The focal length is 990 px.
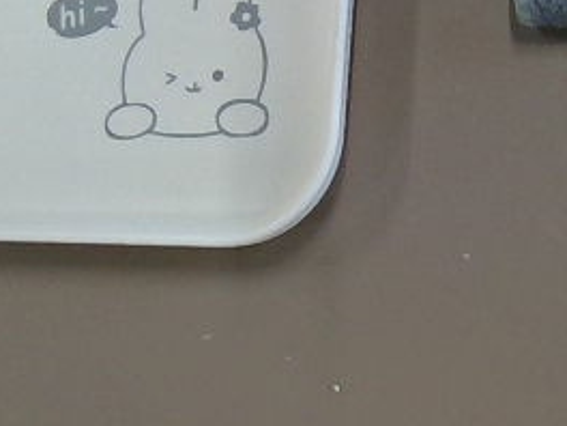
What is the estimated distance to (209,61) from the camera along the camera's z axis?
33.3 cm

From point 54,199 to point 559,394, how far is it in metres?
0.183

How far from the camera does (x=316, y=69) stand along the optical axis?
313 mm

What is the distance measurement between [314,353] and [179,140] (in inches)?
3.34

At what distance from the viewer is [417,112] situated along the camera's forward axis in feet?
0.973

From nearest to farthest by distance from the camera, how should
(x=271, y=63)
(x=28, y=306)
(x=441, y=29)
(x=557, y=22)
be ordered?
(x=557, y=22), (x=441, y=29), (x=271, y=63), (x=28, y=306)

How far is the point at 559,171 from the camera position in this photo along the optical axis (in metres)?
0.274

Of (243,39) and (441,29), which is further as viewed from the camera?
(243,39)

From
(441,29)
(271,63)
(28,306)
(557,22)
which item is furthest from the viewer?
(28,306)

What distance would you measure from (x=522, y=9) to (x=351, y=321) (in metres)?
0.104

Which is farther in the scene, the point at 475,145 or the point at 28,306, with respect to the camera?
the point at 28,306

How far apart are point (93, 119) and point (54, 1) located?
0.049 metres

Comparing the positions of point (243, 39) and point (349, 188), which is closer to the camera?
point (349, 188)

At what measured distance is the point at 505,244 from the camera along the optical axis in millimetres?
278

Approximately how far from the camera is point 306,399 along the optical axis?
0.298 m

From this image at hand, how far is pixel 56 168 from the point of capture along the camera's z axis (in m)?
0.353

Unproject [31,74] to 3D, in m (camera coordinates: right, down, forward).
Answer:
(-0.086, -0.048, 0.365)

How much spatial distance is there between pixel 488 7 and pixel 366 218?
0.073m

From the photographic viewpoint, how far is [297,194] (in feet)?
0.998

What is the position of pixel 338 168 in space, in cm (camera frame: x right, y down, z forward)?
(1.7, -1.3, 30.6)

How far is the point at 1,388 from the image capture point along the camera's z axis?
1.145ft

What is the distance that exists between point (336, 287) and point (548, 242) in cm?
6.6

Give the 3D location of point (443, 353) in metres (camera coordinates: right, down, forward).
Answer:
(0.046, 0.040, 0.281)
